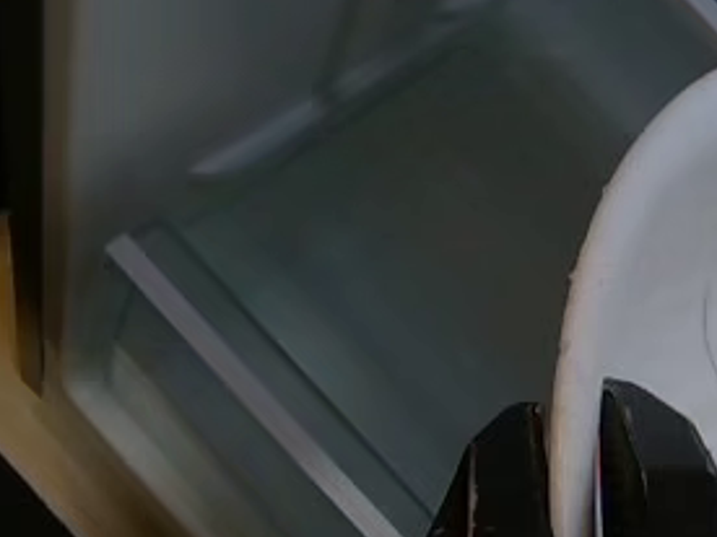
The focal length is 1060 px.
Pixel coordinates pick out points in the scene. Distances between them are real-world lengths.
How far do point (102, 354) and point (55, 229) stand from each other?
0.169m

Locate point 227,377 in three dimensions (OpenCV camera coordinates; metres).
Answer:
(-0.052, 0.044, 0.438)

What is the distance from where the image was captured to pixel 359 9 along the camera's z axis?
417mm

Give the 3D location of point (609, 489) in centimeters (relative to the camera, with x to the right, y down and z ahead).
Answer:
(2.2, 1.9, 8.8)

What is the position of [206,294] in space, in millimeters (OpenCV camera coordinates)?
(-64, 11, 461)

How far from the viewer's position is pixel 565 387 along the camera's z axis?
0.306 ft

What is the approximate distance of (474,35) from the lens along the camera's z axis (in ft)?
1.755

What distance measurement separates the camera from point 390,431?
46.5 centimetres

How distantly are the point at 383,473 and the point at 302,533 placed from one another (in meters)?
0.131

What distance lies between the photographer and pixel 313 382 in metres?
0.461

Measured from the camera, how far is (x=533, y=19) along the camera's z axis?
0.534 meters

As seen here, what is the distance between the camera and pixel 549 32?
1.760 feet

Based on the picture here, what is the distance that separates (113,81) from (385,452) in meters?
0.203

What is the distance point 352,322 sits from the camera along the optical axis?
1.589ft

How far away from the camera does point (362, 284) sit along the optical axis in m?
0.494
